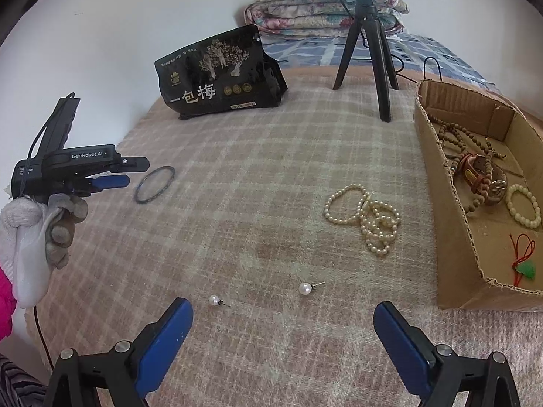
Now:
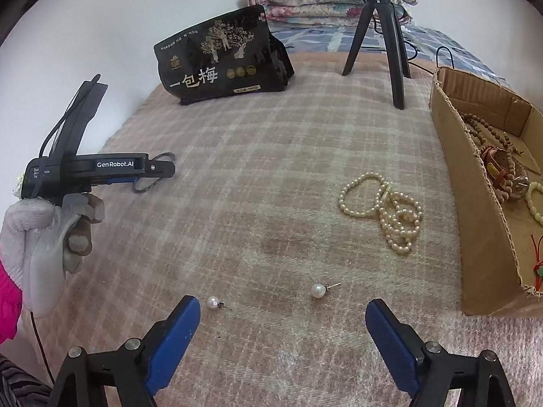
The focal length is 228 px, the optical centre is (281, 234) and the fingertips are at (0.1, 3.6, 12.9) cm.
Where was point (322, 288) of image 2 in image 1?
[308, 286]
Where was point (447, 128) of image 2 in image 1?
[425, 139]
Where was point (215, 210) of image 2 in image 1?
[215, 220]
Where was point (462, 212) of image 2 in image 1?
[437, 216]
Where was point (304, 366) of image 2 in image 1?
[293, 355]
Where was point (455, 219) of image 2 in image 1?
[432, 223]
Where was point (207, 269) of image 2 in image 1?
[208, 272]
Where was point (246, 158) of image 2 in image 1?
[243, 172]
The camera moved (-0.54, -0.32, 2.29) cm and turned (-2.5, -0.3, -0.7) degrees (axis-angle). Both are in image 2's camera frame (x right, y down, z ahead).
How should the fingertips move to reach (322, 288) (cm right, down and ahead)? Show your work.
Match in image 1: (308, 286)
Lens distortion: small
Without the rotation = (308, 286) rotated by (2.5, 0.3, 0.7) degrees = (308, 276)
Disparity in x = 308 - 322 = -14 px
Pixels from centre = 308 - 281 = 27 px
Depth = (focal length * move right - pixels from centre * move ahead) / disparity = (228 * (-0.54) - 27 * 2.29) / (-14) = (-123.12 - 61.83) / (-14) = -184.95 / (-14) = 13.2 cm
Right of the camera = (x - centre x) * depth / focal length = (322 - 281) * 13.2 / 228 = 2.4 cm
Down from the camera = (y - centre y) * depth / focal length = (288 - 234) * 13.2 / 228 = 3.1 cm
From the fingertips = (right, down, depth) - fingertips = (2.4, 3.1, 13.2) - (0.1, 3.6, 12.9) = (2.3, -0.5, 0.3) cm
If I closed now, would that point be between the fingertips? maybe
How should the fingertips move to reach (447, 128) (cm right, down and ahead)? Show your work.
Match in image 1: (425, 139)
Lens distortion: too large to triangulate
Depth by eye ≈ 14.1 cm
Right of the camera ≈ 14.3 cm
Down from the camera ≈ -9.2 cm
From the fingertips = (right, down, depth) - fingertips = (14.3, -9.2, 14.1) - (0.1, 3.6, 12.9) = (14.2, -12.8, 1.2) cm
If I closed now, would that point be between the fingertips? no
